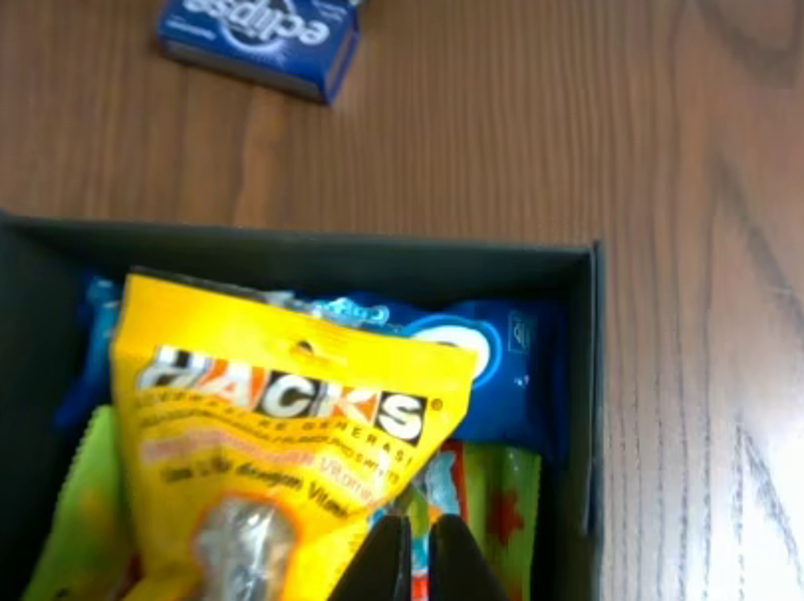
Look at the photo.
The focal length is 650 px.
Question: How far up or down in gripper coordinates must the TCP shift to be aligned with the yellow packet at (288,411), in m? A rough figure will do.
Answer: Shift 0.04 meters down.

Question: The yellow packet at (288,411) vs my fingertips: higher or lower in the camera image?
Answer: The yellow packet at (288,411) is higher in the camera image.

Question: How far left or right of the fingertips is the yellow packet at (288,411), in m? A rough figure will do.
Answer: Estimate: 0.04 meters to the left.

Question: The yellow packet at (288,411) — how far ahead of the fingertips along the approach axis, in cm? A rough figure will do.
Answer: Looks like 9 centimeters.

